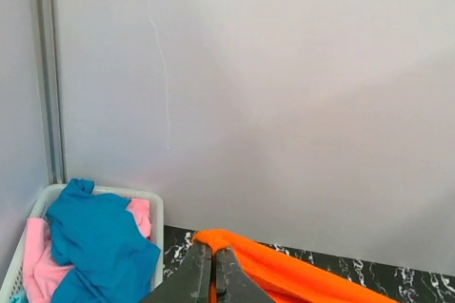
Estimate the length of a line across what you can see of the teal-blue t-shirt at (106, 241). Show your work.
Physical size ≈ 17.5 cm
Endpoints: (52, 244), (147, 240)
Size in pixels = √((147 - 52)² + (244 - 240)²) = 95 px
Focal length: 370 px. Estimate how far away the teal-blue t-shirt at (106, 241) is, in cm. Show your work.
Distance = focal length · physical size / size in pixels = 370 · 17.5 / 95 = 68.2 cm
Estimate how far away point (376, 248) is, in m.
0.966
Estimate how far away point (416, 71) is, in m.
0.661
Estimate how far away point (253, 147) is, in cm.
77.8
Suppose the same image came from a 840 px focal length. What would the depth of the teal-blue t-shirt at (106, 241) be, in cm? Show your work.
Distance = focal length · physical size / size in pixels = 840 · 17.5 / 95 = 154.7 cm
